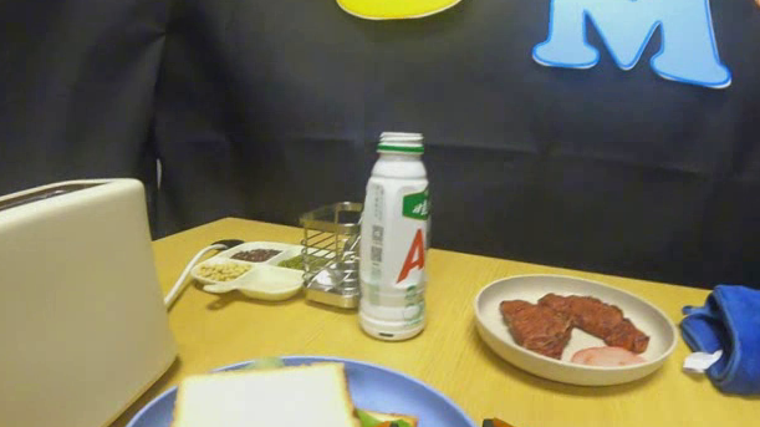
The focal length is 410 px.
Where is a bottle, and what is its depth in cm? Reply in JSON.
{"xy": [393, 240], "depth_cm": 35.0}
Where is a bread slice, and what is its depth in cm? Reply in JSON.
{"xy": [260, 421], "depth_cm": 16.4}
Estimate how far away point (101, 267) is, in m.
0.19
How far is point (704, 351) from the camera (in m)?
0.34
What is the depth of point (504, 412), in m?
0.28
